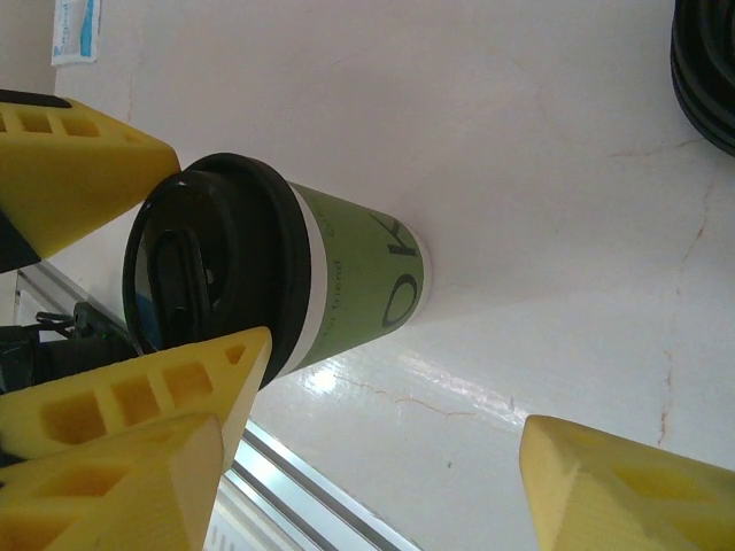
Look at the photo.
distance between the spot at 142,256 and the takeout coffee located at 345,287:
7 centimetres.
camera depth of the takeout coffee located at 345,287:
16 centimetres.
lens-to-spot at 25,122 distance:
14 centimetres.
measured depth of the spot at 351,226:
17 centimetres.
the spot at 566,48 distance from viewpoint:
19 centimetres.
measured distance the spot at 25,122 to the spot at 627,141:
21 centimetres.
